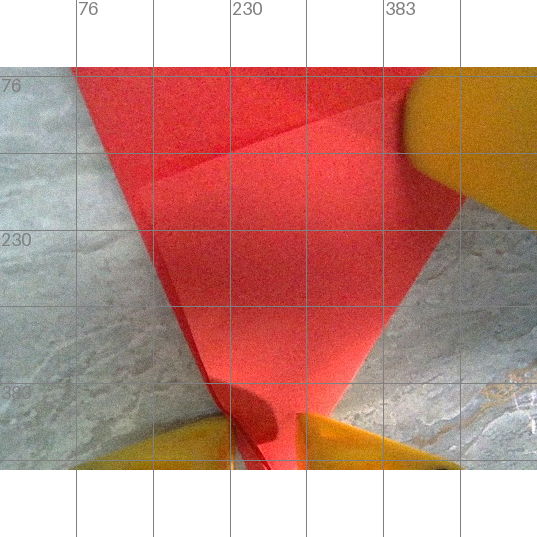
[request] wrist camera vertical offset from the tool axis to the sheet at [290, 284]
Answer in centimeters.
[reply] 3.9 cm up.
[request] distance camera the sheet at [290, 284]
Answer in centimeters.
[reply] The depth is 8.1 cm.
